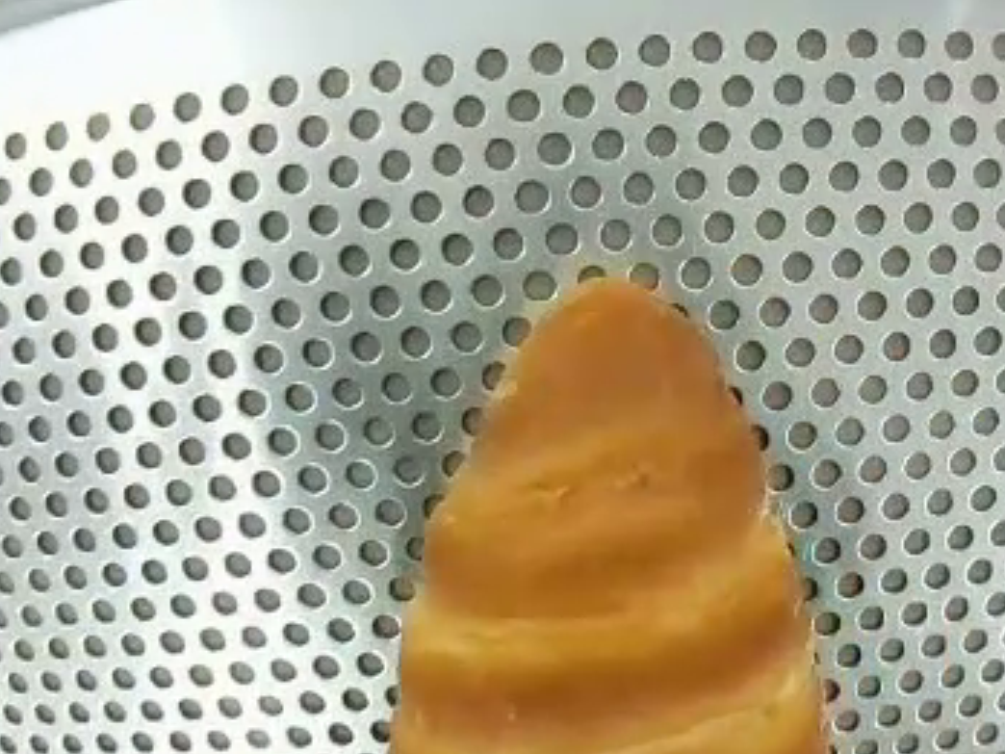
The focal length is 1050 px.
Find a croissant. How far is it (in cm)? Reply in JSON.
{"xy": [610, 625], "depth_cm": 13.9}
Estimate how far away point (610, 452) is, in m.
0.139
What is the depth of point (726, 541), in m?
0.142
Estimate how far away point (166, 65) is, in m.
0.147
